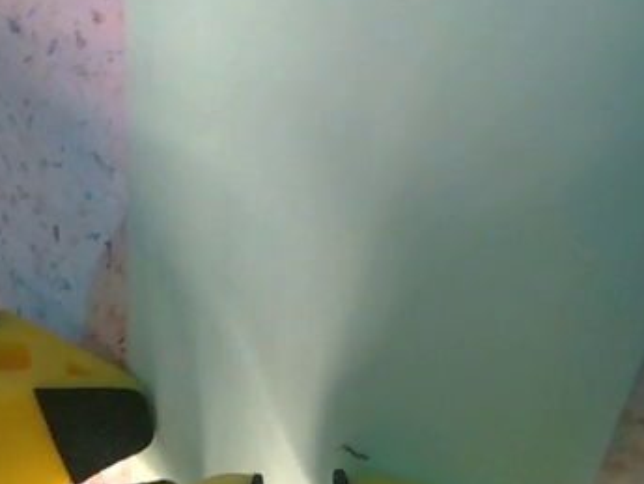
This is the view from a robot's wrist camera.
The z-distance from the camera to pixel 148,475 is 6.2in.
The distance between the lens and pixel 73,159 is 5.5in.
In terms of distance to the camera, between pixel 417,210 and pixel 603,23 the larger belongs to pixel 417,210.
